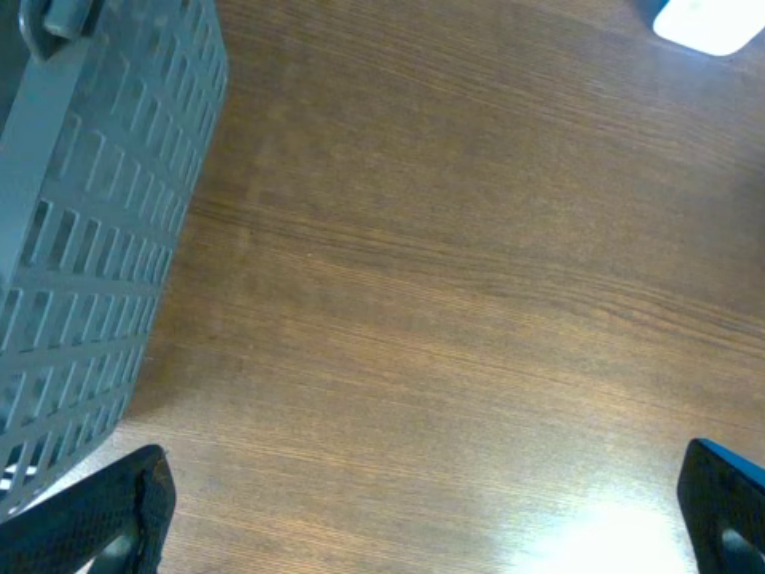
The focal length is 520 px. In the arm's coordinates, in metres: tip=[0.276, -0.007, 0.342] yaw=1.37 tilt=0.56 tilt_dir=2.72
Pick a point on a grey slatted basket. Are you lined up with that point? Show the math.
Grey slatted basket: at (66, 252)
Where the gripper would land: (372, 361)
Error right in the image ≈ -0.148 m
Error up in the image ≈ 0.061 m
Image right, in the arm's axes = (cos(yaw), sin(yaw)) = (cos(1.37), sin(1.37)) = (0.199, 0.980)
Image up, in the arm's axes = (-sin(yaw), cos(yaw)) = (-0.980, 0.199)
Move = error right × image right + error up × image up = -0.148 × (0.199, 0.980) + 0.061 × (-0.980, 0.199) = (-0.089, -0.133) m
Target = tip + move = (0.276, -0.007) + (-0.089, -0.133) = (0.187, -0.140) m
Length of the move = √((-0.089)² + (-0.133)²) = 0.160 m
Lined up (within 0.02 m)? 0.160 ≥ 0.02, so no
